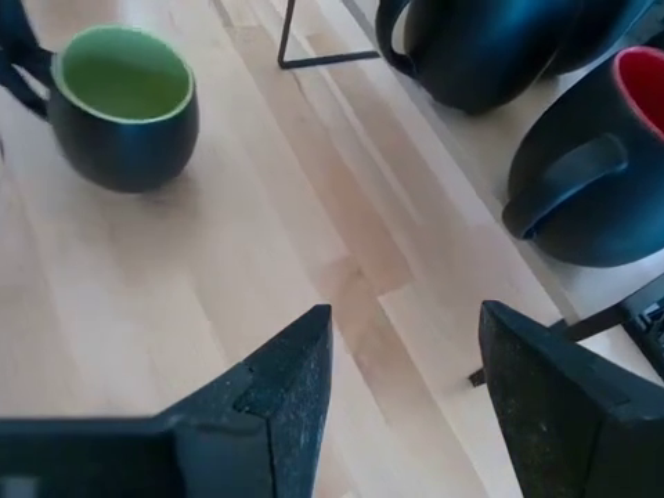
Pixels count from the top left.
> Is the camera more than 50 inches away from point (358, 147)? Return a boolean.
False
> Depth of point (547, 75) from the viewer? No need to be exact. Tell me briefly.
Roughly 15 inches from the viewpoint.
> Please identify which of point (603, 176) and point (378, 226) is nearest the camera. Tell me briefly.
That would be point (603, 176).
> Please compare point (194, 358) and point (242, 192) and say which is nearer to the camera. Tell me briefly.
Point (194, 358), I think.
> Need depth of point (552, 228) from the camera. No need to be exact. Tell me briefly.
10 inches.
